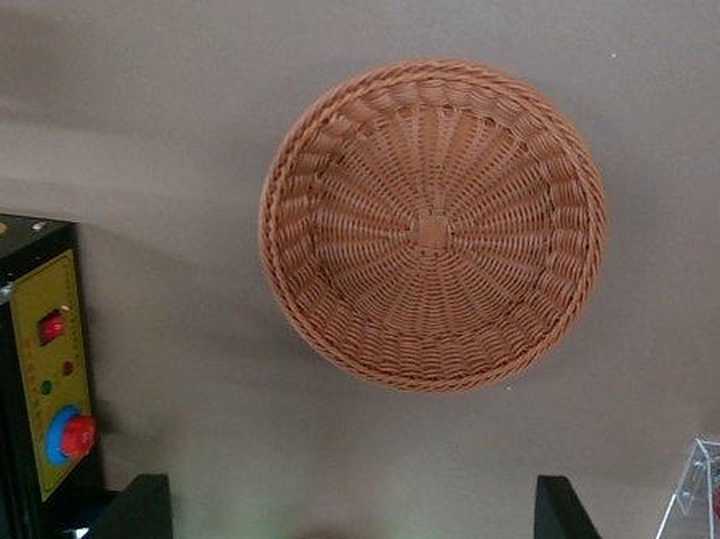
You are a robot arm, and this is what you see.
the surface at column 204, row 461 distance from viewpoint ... 70.8cm.
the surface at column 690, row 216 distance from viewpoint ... 53.9cm.
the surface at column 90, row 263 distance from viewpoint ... 63.8cm.
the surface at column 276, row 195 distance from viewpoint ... 53.3cm.
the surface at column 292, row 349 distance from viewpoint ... 64.1cm.
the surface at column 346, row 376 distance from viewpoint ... 64.4cm.
